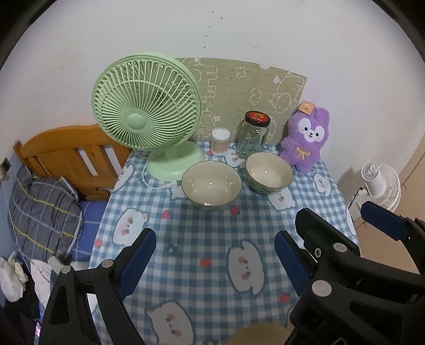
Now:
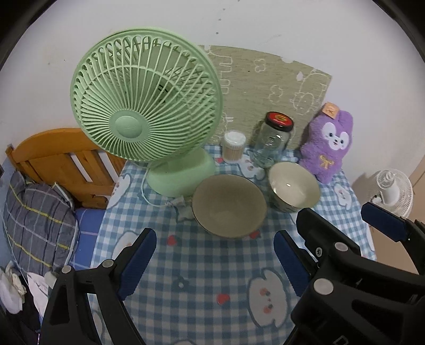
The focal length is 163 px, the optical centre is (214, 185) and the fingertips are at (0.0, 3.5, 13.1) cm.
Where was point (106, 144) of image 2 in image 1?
[118, 135]
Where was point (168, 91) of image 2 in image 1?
[163, 97]
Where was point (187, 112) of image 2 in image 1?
[176, 111]
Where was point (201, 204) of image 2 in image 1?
[189, 184]
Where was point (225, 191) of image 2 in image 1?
[209, 175]
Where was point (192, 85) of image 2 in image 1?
[180, 92]
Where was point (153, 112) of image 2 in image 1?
[154, 111]
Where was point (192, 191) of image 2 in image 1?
[182, 175]
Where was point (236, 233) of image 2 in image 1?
[215, 204]
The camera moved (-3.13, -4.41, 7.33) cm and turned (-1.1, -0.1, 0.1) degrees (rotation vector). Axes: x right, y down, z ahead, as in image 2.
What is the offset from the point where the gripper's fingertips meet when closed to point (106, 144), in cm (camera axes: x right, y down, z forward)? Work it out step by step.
In image 1: (118, 135)
Lens distortion: too large to triangulate
Depth by eye ≈ 18.6 cm
Right of the camera ≈ -15.0 cm
Down from the camera ≈ -5.7 cm
Offset = (right, down, depth) − fingertips = (-15.0, -5.7, 18.6) − (0.0, 3.5, 13.1) = (-15.0, -9.2, 5.5) cm
Between the fingers? no
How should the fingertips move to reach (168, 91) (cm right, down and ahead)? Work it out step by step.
In image 1: (163, 97)
Lens distortion: too large to triangulate
Depth by eye ≈ 13.5 cm
Right of the camera ≈ -4.5 cm
Down from the camera ≈ -9.1 cm
Offset = (right, down, depth) − fingertips = (-4.5, -9.1, 13.5) − (0.0, 3.5, 13.1) = (-4.5, -12.6, 0.4) cm
Between the fingers? no
